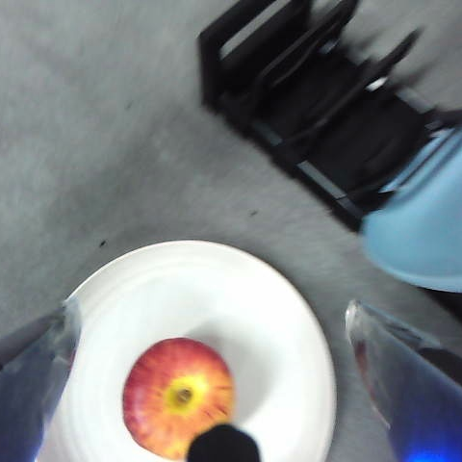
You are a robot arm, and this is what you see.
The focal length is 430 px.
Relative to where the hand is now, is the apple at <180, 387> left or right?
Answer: Left
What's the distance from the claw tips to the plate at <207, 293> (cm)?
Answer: 18.3 cm
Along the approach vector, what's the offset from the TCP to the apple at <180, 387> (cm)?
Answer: 8.1 cm
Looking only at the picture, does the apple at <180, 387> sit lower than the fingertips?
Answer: Yes
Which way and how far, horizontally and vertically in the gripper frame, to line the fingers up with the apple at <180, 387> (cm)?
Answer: Left 2.0 cm; down 9.9 cm
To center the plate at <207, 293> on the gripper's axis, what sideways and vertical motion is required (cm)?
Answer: Left 0.6 cm; down 8.5 cm
